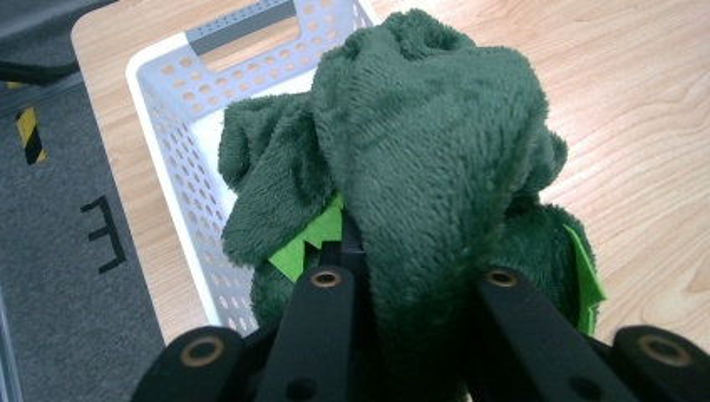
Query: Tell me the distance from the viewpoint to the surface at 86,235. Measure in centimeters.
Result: Measured from the camera, the surface at 86,235 is 91 centimetres away.
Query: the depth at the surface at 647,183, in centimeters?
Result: The estimated depth of the surface at 647,183 from the camera is 28 centimetres.
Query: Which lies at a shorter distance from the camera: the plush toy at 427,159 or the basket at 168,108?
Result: Out of the plush toy at 427,159 and the basket at 168,108, closest to the camera is the plush toy.
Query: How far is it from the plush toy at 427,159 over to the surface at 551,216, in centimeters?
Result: Taking depth into account, the plush toy at 427,159 and the surface at 551,216 are 5 centimetres apart.
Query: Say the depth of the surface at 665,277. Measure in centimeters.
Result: The surface at 665,277 has a depth from the camera of 26 centimetres.
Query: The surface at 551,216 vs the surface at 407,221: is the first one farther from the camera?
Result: yep
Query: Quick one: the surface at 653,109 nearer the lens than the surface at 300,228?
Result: nope
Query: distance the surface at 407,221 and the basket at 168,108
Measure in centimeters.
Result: Taking depth into account, the surface at 407,221 and the basket at 168,108 are 27 centimetres apart.
